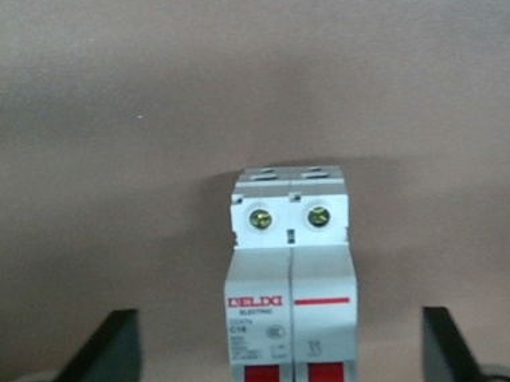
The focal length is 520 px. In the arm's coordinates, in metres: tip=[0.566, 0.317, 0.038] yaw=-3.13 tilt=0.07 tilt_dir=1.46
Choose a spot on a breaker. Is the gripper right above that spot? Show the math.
Breaker: pixel (291, 311)
Going straight down, the gripper lands at: (280, 320)
Error right in the image ~ 0.005 m
Error up in the image ~ 0.012 m
Image right, in the arm's axes = (cos(yaw), sin(yaw)) = (cos(-3.13), sin(-3.13)) = (-1.000, -0.012)
Image up, in the arm's axes = (-sin(yaw), cos(yaw)) = (0.012, -1.000)
Move = error right * image right + error up * image up = 0.005 * (-1.000, -0.012) + 0.012 * (0.012, -1.000) = (-0.005, -0.012) m
Goal = tip + move = (0.566, 0.317) + (-0.005, -0.012) = (0.561, 0.305) m
Length of the move = sqrt((-0.005)**2 + (-0.012)**2) = 0.013 m
Lined up (within 0.02 m)? 0.013 < 0.02, so yes
